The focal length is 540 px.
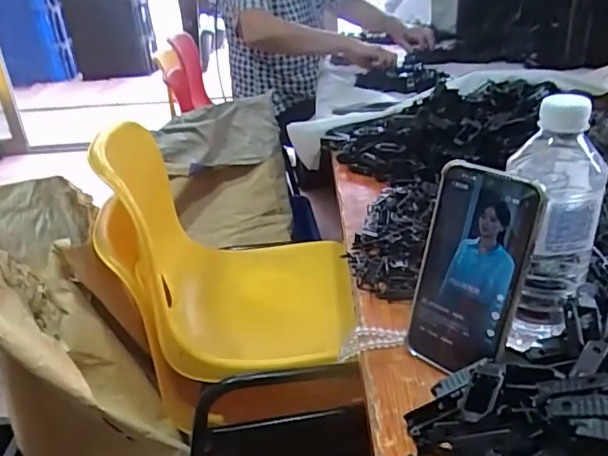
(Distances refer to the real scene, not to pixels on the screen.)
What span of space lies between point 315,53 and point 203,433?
94.9 cm

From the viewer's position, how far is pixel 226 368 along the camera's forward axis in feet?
2.361

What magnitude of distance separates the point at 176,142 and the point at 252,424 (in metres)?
0.621

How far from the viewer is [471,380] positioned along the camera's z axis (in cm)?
39.7

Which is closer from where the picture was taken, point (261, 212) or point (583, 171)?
point (583, 171)

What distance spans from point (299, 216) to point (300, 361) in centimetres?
63.3

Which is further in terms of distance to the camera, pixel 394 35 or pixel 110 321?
pixel 394 35

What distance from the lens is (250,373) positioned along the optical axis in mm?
712

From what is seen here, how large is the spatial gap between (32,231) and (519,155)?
697mm

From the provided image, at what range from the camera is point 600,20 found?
120.2 cm

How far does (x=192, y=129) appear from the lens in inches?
44.10

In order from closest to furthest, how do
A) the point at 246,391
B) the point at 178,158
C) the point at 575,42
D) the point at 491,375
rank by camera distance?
the point at 491,375
the point at 246,391
the point at 178,158
the point at 575,42

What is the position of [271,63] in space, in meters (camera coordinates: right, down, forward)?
(-0.087, -0.435, 1.426)

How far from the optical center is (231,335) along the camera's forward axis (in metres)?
0.838

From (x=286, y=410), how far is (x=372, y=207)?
0.998 ft

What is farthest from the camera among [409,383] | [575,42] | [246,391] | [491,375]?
[575,42]

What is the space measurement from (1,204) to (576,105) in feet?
2.457

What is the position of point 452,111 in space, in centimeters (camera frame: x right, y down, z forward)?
(21.7, -17.1, 79.6)

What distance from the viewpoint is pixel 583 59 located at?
1.265 m

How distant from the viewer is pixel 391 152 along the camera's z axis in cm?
81.4

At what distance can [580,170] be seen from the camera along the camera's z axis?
0.418 meters

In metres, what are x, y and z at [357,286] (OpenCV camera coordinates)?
(0.056, 0.061, 0.565)

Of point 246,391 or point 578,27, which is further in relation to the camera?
point 578,27
